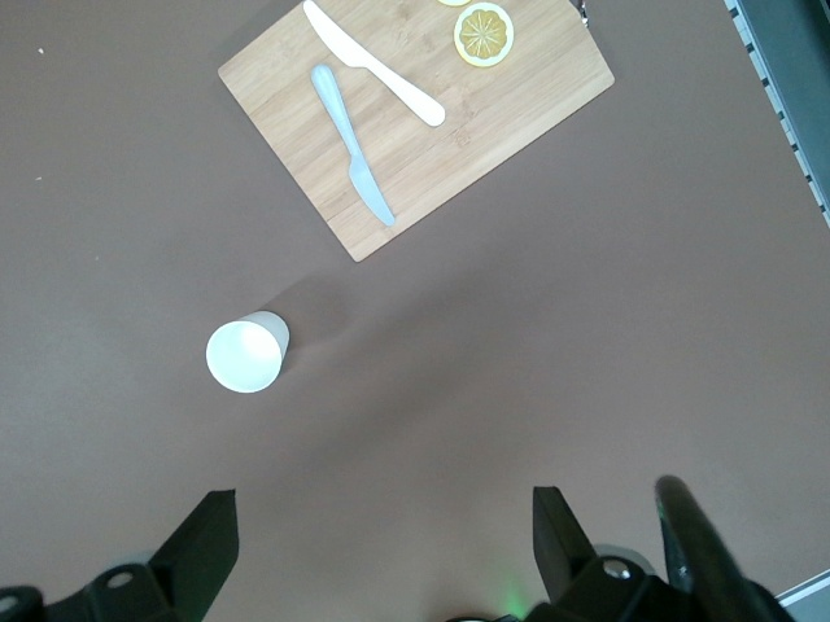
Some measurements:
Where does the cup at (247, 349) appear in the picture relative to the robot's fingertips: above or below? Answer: Above
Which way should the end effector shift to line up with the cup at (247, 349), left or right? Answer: Left
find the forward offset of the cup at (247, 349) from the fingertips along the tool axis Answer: Roughly 0.35 m
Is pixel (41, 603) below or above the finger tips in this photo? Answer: Below
